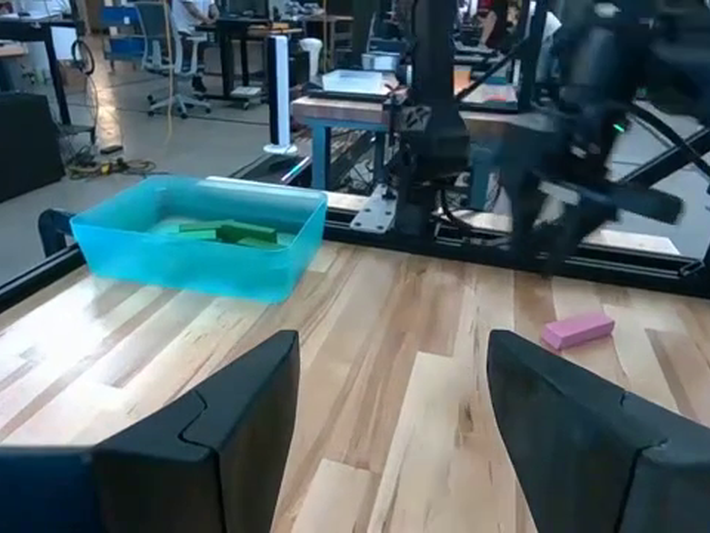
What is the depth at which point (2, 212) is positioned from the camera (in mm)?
2877

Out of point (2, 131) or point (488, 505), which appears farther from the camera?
point (2, 131)

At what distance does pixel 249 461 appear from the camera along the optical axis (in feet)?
0.229

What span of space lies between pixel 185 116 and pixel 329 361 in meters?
5.139

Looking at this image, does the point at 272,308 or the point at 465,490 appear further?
the point at 272,308

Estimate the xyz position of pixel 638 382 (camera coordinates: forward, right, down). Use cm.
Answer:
(42.0, 25.1, 10.3)

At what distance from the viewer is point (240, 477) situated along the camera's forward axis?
66mm

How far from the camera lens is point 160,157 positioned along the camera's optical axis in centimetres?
363.9

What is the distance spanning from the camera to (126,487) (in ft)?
0.125

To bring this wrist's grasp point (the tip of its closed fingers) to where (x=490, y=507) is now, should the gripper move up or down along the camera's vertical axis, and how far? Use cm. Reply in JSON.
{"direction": "down", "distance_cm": 13.5}

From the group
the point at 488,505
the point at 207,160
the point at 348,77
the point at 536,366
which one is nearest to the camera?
the point at 536,366

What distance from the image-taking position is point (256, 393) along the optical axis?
0.073m

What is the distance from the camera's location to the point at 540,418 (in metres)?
0.083

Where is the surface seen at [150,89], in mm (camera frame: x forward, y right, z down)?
(5067, -2169, -1872)

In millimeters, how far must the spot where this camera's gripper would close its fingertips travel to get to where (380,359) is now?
335

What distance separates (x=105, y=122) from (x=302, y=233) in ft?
15.827

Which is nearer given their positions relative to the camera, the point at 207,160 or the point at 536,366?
the point at 536,366

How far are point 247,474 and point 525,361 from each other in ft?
0.171

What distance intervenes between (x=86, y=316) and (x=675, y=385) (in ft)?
1.834

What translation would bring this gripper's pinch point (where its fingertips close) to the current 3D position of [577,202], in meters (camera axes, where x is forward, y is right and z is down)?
(0.274, 0.168, -0.072)

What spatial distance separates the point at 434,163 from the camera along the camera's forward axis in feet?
1.866

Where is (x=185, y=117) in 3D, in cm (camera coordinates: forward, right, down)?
(494.6, -174.7, -153.3)

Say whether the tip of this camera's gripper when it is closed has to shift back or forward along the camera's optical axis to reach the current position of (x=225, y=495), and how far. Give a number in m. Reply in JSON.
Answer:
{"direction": "back", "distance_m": 0.049}

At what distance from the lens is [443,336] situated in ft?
1.546

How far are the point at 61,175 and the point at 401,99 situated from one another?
353.7cm

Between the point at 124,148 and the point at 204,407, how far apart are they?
4.323 metres

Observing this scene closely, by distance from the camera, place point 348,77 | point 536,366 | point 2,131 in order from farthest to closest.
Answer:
point 2,131, point 348,77, point 536,366
